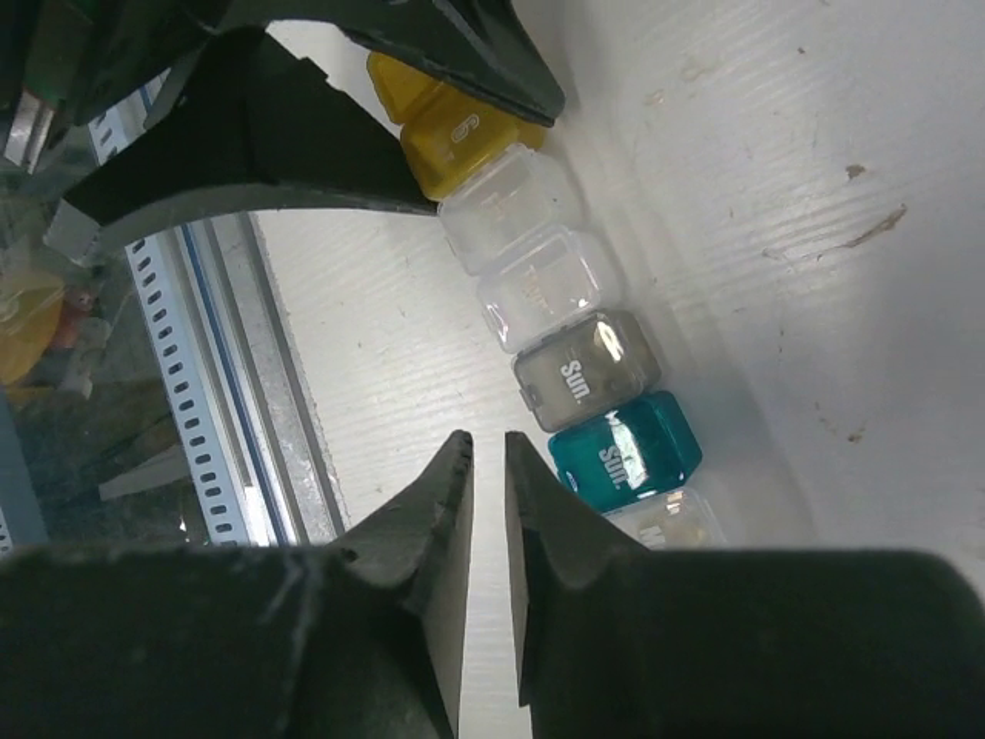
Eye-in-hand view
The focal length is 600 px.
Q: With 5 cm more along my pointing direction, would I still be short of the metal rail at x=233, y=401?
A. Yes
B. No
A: A
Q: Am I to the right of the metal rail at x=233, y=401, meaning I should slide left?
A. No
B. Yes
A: B
